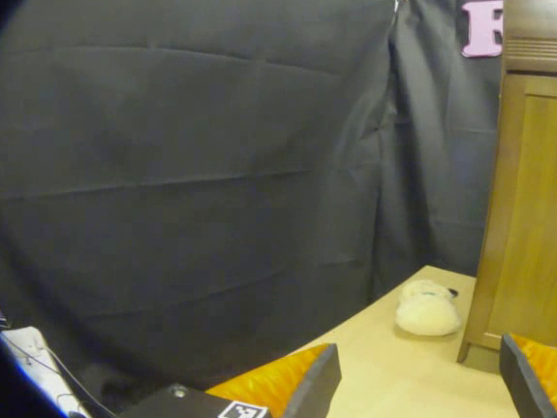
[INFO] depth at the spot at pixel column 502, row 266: 341 mm.
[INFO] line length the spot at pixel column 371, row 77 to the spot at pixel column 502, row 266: 1165 mm.
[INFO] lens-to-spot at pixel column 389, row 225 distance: 1380 mm.
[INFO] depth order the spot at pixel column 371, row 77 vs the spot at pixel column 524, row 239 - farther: The spot at pixel column 371, row 77.
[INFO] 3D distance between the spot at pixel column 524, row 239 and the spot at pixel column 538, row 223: 32 mm.
